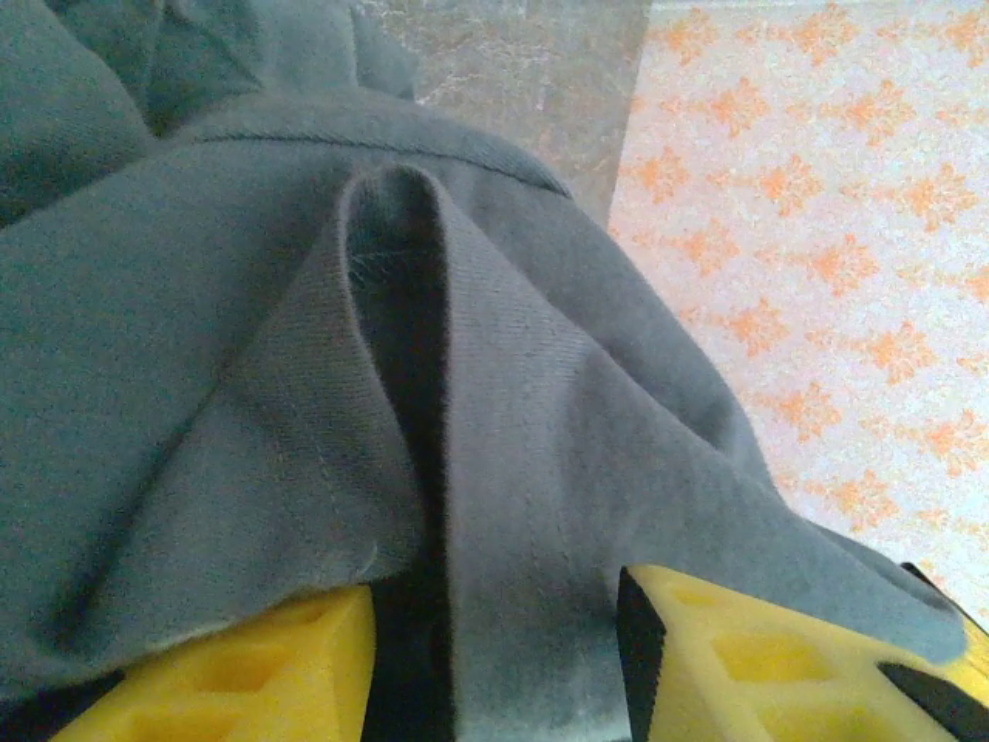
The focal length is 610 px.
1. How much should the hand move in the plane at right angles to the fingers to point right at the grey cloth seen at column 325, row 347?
Left: 2.1 cm and up: 4.2 cm
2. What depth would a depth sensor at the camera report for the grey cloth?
7.5 cm
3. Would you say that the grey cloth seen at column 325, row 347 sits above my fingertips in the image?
Yes
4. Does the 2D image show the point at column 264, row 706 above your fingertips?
No
